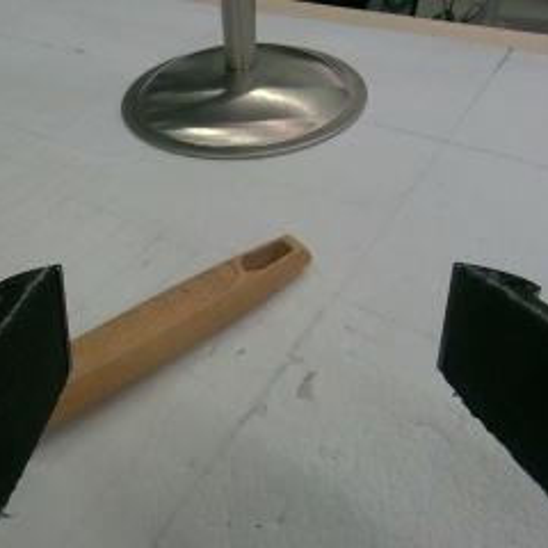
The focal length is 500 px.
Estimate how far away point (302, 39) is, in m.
0.35
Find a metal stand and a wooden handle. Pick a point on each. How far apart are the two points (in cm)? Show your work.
Metal stand: at (245, 99), depth: about 27.9 cm
Wooden handle: at (124, 348), depth: about 15.6 cm
Offset across the image: about 13.1 cm
Depth offset = 27.9 - 15.6 = 12.3 cm
Straight-line distance = sqrt(offset across the image^2 + depth offset^2) = sqrt(13.1^2 + 12.3^2) = 18.0 cm
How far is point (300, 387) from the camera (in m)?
0.16
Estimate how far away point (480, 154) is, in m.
0.23
